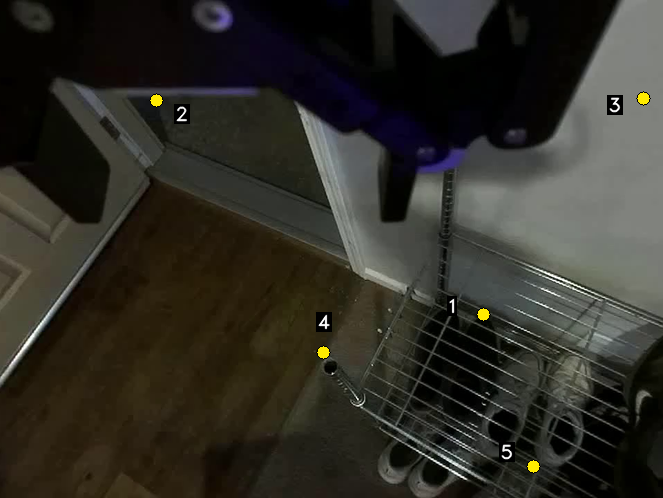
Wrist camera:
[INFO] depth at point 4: 1.62 meters
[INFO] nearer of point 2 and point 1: Point 1
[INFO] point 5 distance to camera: 1.20 meters
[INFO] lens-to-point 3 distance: 0.59 meters
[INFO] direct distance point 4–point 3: 1.21 meters
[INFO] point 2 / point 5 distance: 2.08 meters
